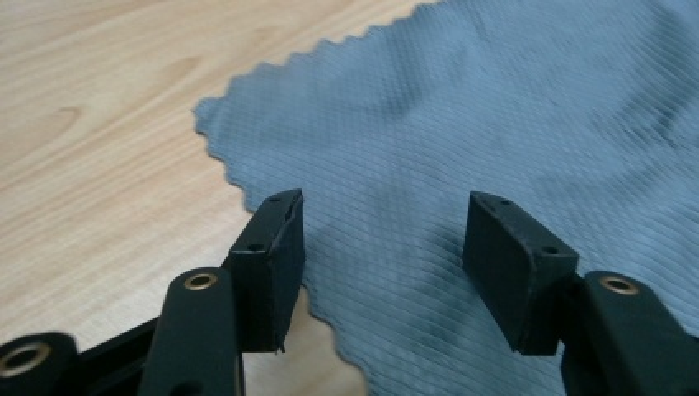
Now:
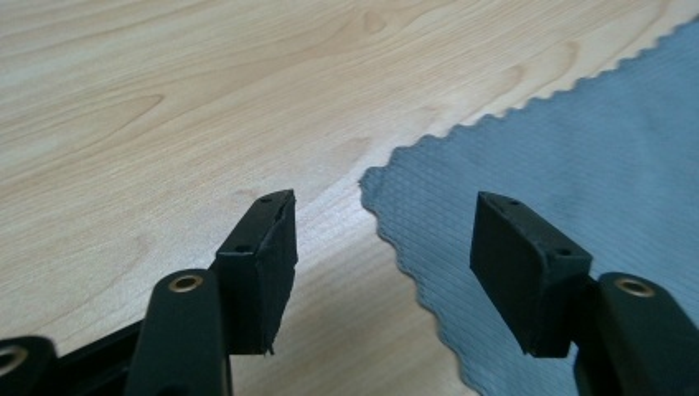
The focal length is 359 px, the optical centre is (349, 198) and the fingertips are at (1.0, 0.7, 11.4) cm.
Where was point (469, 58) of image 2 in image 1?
out of view
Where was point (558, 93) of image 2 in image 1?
[396, 20]
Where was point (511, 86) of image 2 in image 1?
[343, 6]
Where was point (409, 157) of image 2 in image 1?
[246, 87]
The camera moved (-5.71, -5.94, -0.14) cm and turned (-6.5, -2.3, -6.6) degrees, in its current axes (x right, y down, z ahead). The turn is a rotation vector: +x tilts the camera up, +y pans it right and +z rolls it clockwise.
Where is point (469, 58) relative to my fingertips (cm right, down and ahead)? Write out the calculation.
In image 1: out of view, so can't triangulate
Depth by eye: about 16.9 cm
Right of the camera = (x - centre x) * depth / focal length = (469 - 349) * 16.9 / 359 = 5.6 cm
Down from the camera = (y - centre y) * depth / focal length = (58 - 198) * 16.9 / 359 = -6.6 cm
Offset = (right, down, depth) - fingertips = (5.6, -6.6, 16.9) - (1.0, 0.7, 11.4) = (4.6, -7.3, 5.5) cm
Would closing now pinch that exact spot? no
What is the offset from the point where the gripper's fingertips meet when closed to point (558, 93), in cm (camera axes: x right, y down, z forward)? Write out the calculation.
In image 1: (396, 20)
Lens distortion: small
Without the rotation = (396, 20) rotated by (6.5, 2.3, 6.6) degrees = (438, -27)
Shift in x = 438 - 558 = -120 px
Pixels from centre = 438 - 349 = 89 px
Depth = (focal length * move right - pixels from centre * move ahead) / shift = (359 * (-5.71) - 89 * (-0.14)) / (-120) = (-2049.89 - (-12.46)) / (-120) = -2037.43 / (-120) = 17.0 cm
Right of the camera = (x - centre x) * depth / focal length = (558 - 349) * 17.0 / 359 = 9.9 cm
Down from the camera = (y - centre y) * depth / focal length = (93 - 198) * 17.0 / 359 = -5.0 cm
Offset = (right, down, depth) - fingertips = (9.9, -5.0, 17.0) - (1.0, 0.7, 11.4) = (8.9, -5.7, 5.6) cm
Would closing now pinch that exact spot? no
